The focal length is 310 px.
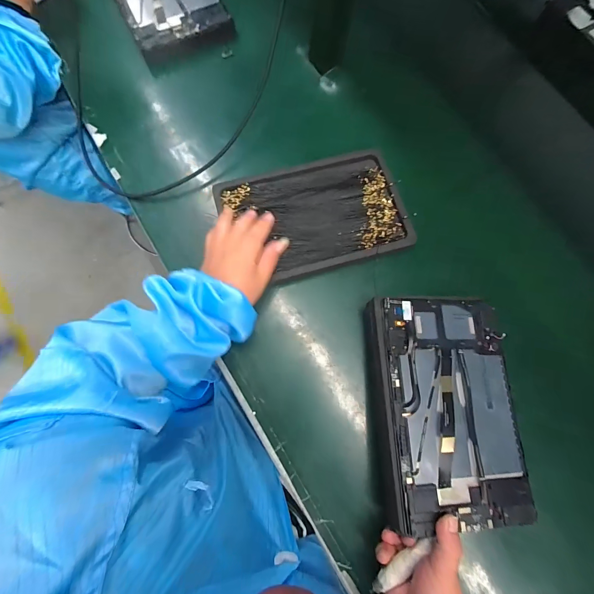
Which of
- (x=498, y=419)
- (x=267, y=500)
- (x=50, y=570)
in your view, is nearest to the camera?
(x=50, y=570)

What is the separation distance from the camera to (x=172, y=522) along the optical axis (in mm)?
211

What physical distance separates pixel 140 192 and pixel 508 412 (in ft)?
1.804

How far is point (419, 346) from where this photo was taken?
363 mm

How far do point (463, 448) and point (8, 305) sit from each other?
1554 millimetres

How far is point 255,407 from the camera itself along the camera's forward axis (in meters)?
0.384

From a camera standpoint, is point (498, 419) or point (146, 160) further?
point (146, 160)

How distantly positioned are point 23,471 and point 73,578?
0.205 ft

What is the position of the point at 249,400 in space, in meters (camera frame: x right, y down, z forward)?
(-0.058, 0.128, 0.386)

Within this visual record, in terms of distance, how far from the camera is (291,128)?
1.633ft

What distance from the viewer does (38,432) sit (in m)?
0.198

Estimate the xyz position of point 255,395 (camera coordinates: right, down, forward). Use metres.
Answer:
(-0.051, 0.122, 0.388)

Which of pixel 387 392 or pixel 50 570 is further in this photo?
pixel 387 392

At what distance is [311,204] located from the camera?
1.424ft

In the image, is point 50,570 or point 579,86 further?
point 579,86

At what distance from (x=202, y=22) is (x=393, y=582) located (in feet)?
2.527

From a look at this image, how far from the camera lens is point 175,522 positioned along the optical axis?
0.696ft

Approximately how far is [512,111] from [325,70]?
1.327 feet

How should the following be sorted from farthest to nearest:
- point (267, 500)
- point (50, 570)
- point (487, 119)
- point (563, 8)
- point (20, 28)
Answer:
point (487, 119), point (563, 8), point (20, 28), point (267, 500), point (50, 570)

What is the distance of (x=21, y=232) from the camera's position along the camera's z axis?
1215 mm

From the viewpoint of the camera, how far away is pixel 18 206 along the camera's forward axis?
1224 millimetres

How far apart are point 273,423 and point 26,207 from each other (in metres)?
1.416

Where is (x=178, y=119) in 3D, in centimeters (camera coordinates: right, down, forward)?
(-19.2, -28.8, 50.9)
